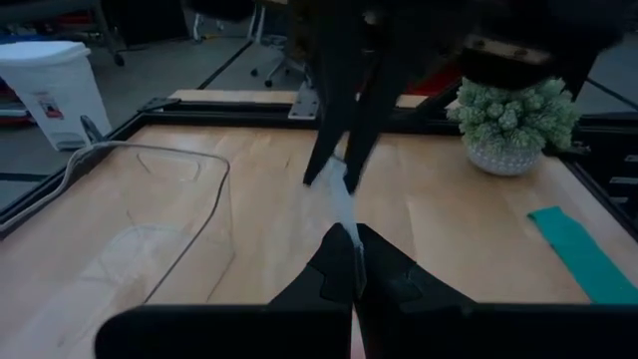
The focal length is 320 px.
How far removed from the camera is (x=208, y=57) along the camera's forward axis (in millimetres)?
3616

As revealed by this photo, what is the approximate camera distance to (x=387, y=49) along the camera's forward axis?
0.125m

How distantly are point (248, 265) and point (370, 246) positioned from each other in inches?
10.93

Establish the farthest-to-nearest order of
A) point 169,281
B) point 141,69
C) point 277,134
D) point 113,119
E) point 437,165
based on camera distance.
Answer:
point 141,69
point 113,119
point 277,134
point 437,165
point 169,281

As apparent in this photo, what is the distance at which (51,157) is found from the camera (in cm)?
199.5

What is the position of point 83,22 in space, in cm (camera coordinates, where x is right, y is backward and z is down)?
(-249.4, -334.8, -167.8)

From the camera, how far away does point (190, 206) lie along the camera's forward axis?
41.7cm

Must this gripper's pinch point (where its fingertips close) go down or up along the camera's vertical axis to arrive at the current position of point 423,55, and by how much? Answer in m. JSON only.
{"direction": "up", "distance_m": 0.069}

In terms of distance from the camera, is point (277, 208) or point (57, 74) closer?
point (277, 208)

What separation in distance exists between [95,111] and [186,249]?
215.4 cm

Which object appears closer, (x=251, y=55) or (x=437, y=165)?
(x=437, y=165)

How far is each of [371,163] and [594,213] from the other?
11.30 inches

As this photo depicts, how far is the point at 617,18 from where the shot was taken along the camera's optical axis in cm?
12.2

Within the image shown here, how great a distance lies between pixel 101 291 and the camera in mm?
314

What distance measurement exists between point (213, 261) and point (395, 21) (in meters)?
0.302

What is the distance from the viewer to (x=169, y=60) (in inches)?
140.41

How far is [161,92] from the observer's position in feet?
9.101

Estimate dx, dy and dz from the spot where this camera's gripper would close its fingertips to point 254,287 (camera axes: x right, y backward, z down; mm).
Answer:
(-75, -207, 84)

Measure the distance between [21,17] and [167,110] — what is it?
10.754 ft

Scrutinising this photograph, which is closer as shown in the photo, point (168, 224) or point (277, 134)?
point (168, 224)

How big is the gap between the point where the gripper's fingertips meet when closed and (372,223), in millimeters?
284

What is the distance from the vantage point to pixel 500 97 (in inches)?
15.50

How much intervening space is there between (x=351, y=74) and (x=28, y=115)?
2.978 metres

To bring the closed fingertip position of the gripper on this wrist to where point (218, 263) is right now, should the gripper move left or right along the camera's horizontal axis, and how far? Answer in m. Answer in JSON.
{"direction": "left", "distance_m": 0.118}

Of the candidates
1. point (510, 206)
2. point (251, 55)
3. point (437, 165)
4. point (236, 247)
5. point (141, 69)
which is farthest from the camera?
point (251, 55)

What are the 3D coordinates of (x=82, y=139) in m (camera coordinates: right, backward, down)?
(-1.503, -2.011, -0.272)

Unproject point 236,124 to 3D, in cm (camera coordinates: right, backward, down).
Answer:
(-15.5, -59.5, -10.7)
